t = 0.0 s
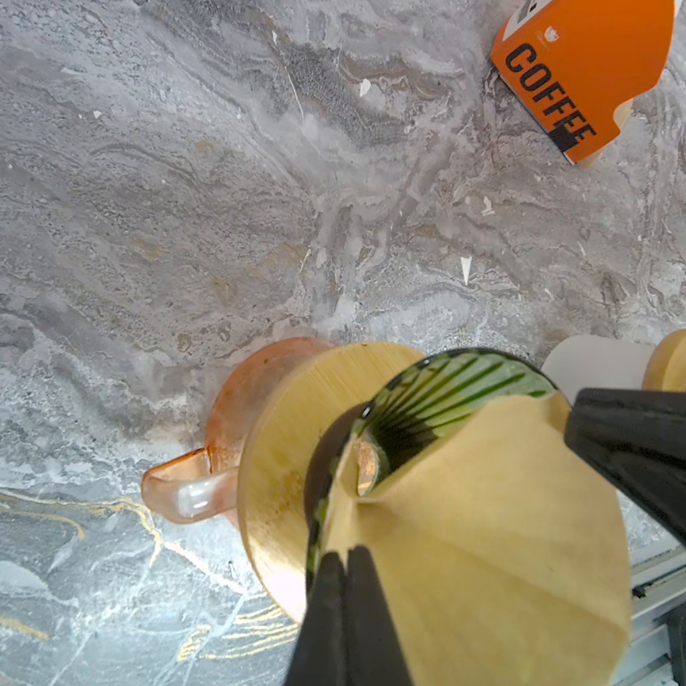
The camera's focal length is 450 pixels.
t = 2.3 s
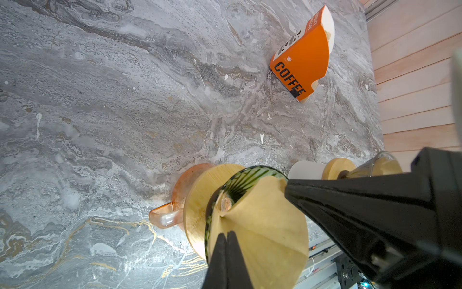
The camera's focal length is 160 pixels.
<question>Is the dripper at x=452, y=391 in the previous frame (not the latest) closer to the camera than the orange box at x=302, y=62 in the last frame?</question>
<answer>yep</answer>
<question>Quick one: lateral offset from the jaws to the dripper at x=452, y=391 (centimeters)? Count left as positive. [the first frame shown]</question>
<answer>-3.3</answer>
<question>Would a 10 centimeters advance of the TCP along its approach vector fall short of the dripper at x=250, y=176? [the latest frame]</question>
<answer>nope</answer>
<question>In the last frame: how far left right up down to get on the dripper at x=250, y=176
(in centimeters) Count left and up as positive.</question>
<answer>(-2.2, 0.7)</answer>
